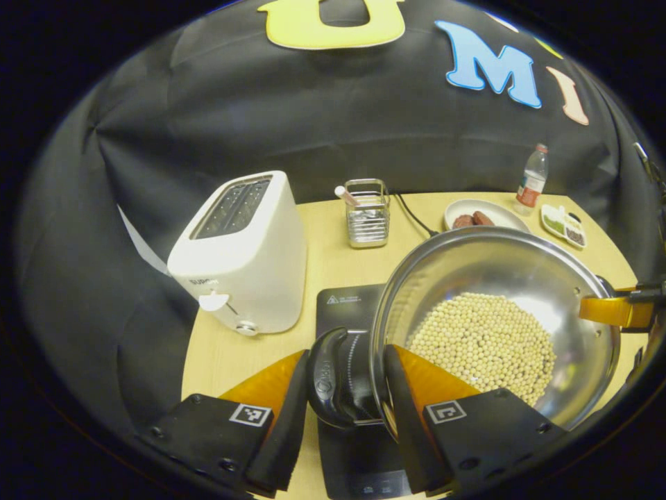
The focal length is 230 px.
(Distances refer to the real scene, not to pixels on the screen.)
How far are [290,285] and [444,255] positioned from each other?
0.203 m

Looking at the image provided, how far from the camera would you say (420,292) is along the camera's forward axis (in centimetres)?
20.2

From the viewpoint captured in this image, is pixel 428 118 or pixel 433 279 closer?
pixel 433 279

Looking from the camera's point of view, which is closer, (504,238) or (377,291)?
(504,238)

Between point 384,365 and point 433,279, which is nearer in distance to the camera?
point 384,365

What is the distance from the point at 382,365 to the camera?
11.6cm

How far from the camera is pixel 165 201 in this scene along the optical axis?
520 millimetres

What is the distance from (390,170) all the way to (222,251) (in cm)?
45.0

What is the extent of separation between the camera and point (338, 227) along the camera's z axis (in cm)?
49.0

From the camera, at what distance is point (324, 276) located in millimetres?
395

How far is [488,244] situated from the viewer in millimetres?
202

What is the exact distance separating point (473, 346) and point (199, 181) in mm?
685

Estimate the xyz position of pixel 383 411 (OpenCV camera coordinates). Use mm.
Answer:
(26, 99, 87)

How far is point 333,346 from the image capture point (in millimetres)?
134

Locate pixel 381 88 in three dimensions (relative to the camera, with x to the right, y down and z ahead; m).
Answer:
(0.097, -0.395, 0.346)

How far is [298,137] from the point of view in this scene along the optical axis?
0.436m

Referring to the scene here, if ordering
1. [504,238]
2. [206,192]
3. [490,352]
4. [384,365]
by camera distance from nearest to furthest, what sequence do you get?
[384,365] < [490,352] < [504,238] < [206,192]

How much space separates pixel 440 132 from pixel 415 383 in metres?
0.563

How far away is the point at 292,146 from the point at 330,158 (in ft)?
0.314

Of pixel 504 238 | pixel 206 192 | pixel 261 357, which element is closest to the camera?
pixel 504 238

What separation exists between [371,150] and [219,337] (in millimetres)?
540

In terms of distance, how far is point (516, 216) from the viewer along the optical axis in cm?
38.9

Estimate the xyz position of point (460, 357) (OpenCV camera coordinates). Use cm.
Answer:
(12.3, 12.0, 16.7)
